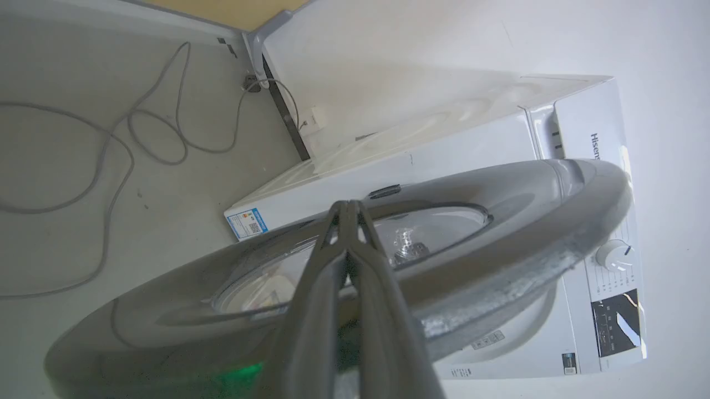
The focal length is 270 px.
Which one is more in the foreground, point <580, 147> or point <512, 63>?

point <580, 147>

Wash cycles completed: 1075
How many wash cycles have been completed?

1075 wash cycles

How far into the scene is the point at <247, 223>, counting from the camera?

710 mm

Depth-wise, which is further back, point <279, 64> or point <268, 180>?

point <279, 64>

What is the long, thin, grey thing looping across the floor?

A cable

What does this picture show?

A gripper is in front of a white front-loading washing machine with a large shiny grey ring close to the camera, and cables lie on the floor nearby.

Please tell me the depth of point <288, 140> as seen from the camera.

1133 mm

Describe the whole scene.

The view is tilted, with a white front-loading washing machine standing against a pale wall and a big glossy grey ring-shaped door in front of it. Dark gripper fingers reach in from the bottom edge. Grey cables are looped across the plain floor on the left.

